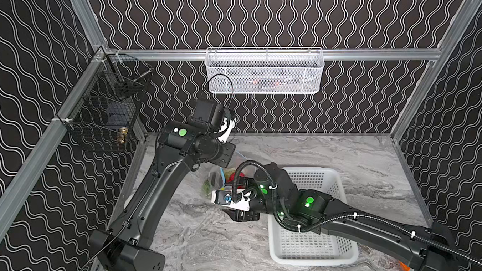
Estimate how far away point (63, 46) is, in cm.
76.1
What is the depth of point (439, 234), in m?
0.45
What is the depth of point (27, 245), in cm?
64.0
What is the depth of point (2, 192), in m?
0.57
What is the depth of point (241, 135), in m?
1.24
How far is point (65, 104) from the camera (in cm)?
75.2
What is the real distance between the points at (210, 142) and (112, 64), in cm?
65.2
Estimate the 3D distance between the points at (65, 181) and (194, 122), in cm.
48.0
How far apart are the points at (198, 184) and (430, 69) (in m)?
0.98
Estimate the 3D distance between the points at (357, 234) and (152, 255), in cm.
36.7
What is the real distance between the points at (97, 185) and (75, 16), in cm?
54.0
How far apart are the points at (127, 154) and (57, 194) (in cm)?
44.1
